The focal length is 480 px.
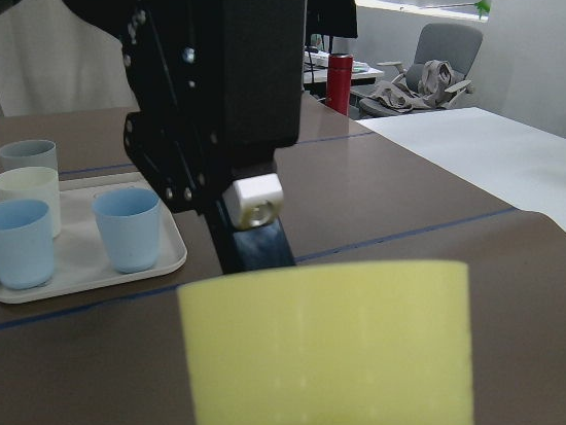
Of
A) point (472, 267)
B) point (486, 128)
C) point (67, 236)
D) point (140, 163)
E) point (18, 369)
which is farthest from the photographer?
point (486, 128)

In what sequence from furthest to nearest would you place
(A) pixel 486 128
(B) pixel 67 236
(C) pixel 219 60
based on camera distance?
(A) pixel 486 128
(B) pixel 67 236
(C) pixel 219 60

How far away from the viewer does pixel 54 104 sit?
5.554 feet

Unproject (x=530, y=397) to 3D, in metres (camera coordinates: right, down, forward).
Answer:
(0.220, 0.165, 0.419)

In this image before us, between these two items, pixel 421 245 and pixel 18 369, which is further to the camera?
pixel 421 245

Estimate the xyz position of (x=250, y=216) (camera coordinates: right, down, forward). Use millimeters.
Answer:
(-17, 2, 255)

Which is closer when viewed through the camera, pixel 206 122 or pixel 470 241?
pixel 206 122

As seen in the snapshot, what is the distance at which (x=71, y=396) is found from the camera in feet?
1.347

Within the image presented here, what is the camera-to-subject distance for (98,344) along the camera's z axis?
18.45 inches

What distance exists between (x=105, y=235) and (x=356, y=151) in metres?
0.571

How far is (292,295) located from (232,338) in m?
0.021

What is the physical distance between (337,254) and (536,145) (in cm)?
99.0

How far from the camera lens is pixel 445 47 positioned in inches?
115.59

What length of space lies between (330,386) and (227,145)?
0.138 m

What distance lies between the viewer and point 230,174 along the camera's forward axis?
242 mm

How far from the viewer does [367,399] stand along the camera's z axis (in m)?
0.122

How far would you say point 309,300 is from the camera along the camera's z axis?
0.122m

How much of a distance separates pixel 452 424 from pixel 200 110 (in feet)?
0.581

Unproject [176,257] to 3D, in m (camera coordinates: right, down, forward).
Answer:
(-0.135, 0.058, 0.604)

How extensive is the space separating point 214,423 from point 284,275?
0.165 feet

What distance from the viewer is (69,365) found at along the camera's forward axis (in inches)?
17.40

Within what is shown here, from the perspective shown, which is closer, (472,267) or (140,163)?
(140,163)

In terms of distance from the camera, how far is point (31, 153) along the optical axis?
0.726 metres
